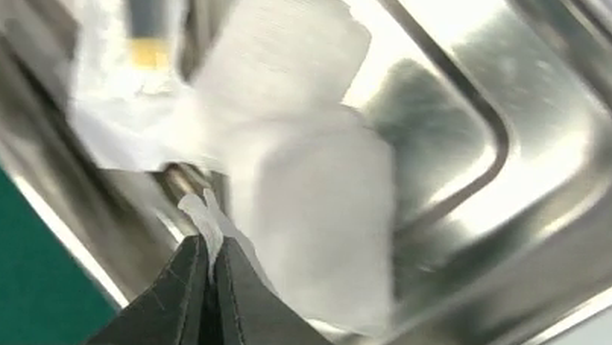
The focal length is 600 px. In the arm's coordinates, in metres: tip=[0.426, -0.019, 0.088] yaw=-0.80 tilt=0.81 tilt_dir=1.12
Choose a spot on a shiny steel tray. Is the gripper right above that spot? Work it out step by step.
Shiny steel tray: pixel (536, 131)
Spot straight below the gripper: (264, 216)
Error right in the image: about 0.082 m
Error up in the image: about 0.028 m
Image right, in the arm's axes = (cos(yaw), sin(yaw)) = (cos(-0.80), sin(-0.80)) = (0.697, -0.717)
Image up, in the arm's axes = (-sin(yaw), cos(yaw)) = (0.717, 0.697)
Move = error right * image right + error up * image up = 0.082 * (0.697, -0.717) + 0.028 * (0.717, 0.697) = (0.077, -0.039) m
New position = tip + move = (0.426, -0.019) + (0.077, -0.039) = (0.503, -0.058) m
Distance to move = sqrt(0.077^2 + (-0.039)^2) = 0.086 m
Lined up (within 0.02 m)? 0.086 >= 0.02, so no
